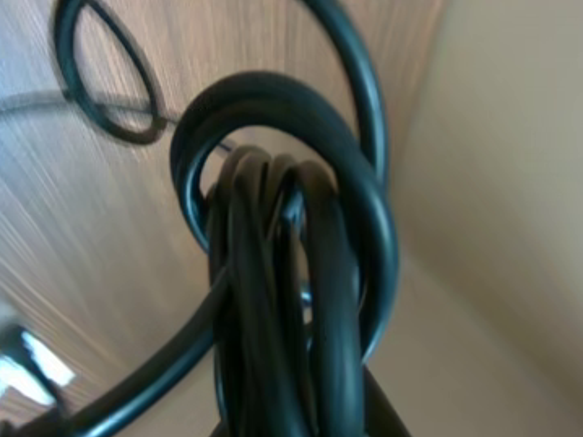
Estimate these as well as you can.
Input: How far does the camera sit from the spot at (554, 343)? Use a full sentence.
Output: The distance between the lens and the spot at (554, 343) is 0.835 metres.
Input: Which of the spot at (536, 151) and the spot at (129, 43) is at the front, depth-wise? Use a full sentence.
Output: In the depth comparison of the spot at (536, 151) and the spot at (129, 43), the closer one is the spot at (129, 43).
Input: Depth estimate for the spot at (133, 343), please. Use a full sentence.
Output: Seen from the camera, the spot at (133, 343) lies at a depth of 0.640 metres.
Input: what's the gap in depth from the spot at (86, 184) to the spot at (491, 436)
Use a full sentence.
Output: The additional distance from the camera to the spot at (491, 436), beyond the spot at (86, 184), is 0.476 metres.
